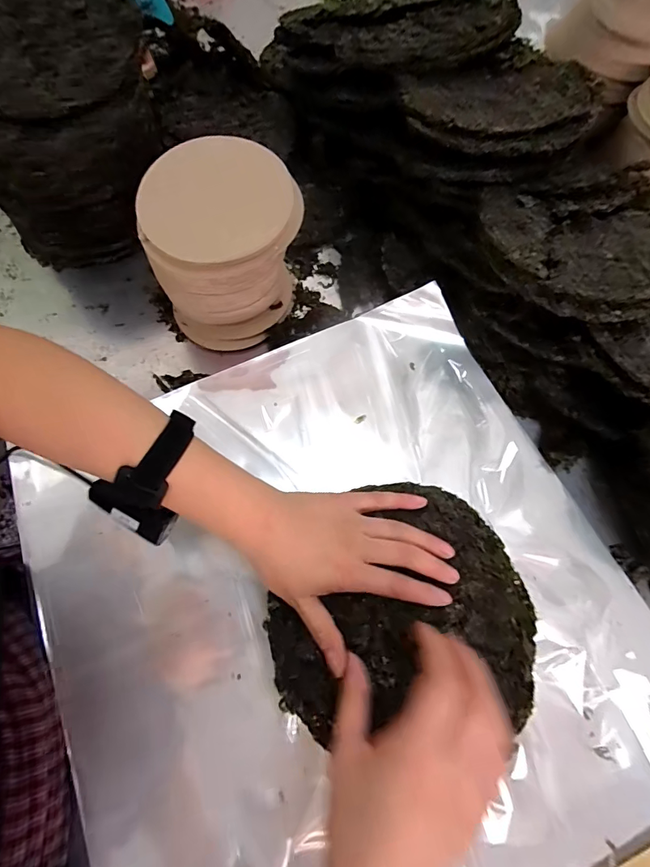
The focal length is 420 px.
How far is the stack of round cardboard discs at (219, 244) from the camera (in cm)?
45.4
